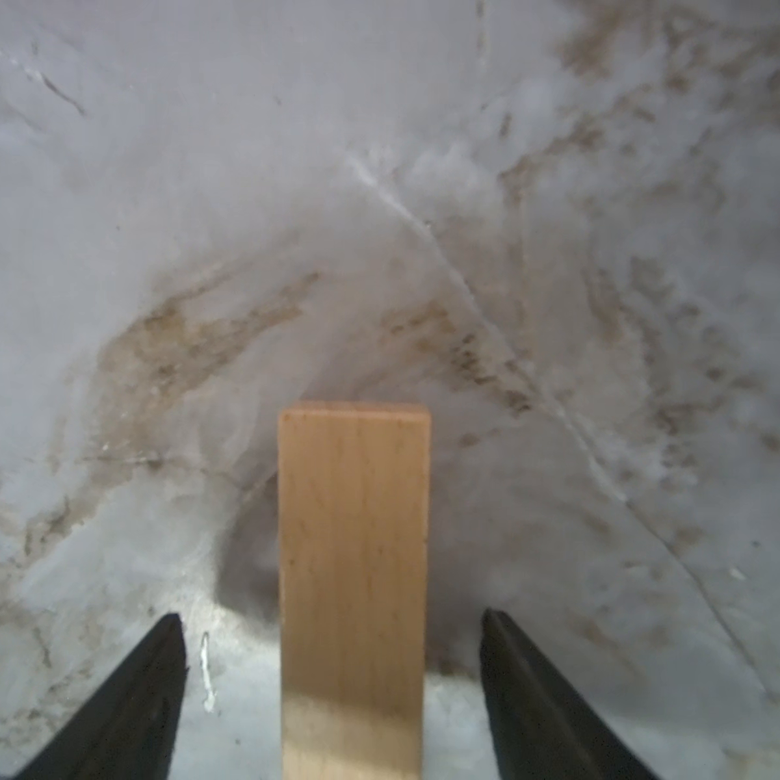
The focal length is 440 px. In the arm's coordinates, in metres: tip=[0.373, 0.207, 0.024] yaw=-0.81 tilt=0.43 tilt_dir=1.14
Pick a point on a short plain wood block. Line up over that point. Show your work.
Short plain wood block: at (351, 574)
Going straight down, the gripper lands at: (338, 637)
Gap right in the image ~ 0.004 m
Gap up in the image ~ 0.017 m
Image right, in the arm's axes = (cos(yaw), sin(yaw)) = (cos(-0.81), sin(-0.81)) = (0.689, -0.724)
Image up, in the arm's axes = (-sin(yaw), cos(yaw)) = (0.724, 0.689)
Move = gap right * image right + gap up * image up = 0.004 * (0.689, -0.724) + 0.017 * (0.724, 0.689) = (0.015, 0.009) m
Goal = tip + move = (0.373, 0.207) + (0.015, 0.009) = (0.388, 0.216) m
Distance to move = sqrt(0.015**2 + 0.009**2) = 0.017 m
Lined up before the move (within 0.02 m)? 0.017 < 0.02, so yes
